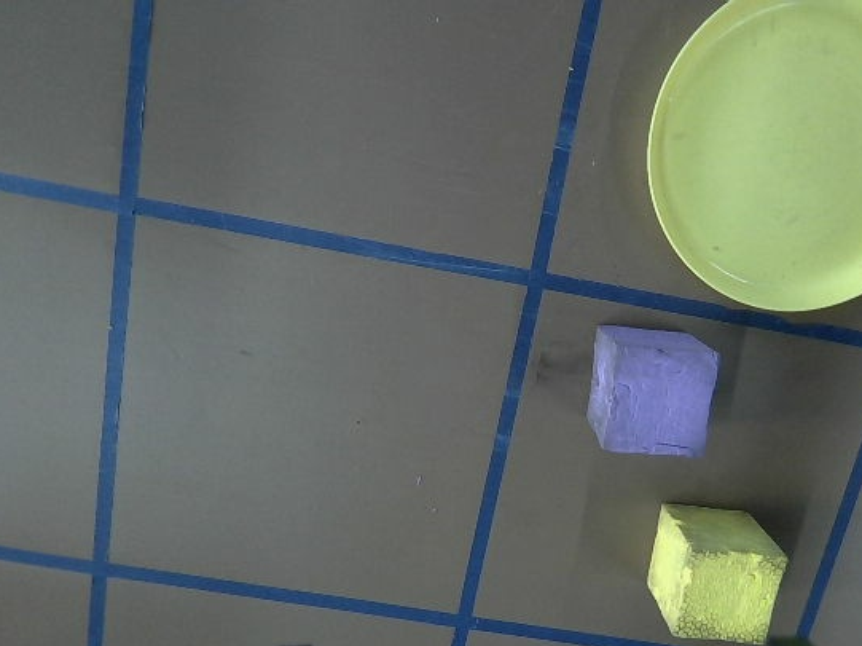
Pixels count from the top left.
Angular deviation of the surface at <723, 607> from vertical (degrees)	89
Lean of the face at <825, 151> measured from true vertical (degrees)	89
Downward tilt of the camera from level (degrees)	79
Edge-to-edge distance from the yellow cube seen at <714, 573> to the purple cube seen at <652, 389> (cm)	5.6
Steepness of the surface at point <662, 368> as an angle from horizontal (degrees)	1
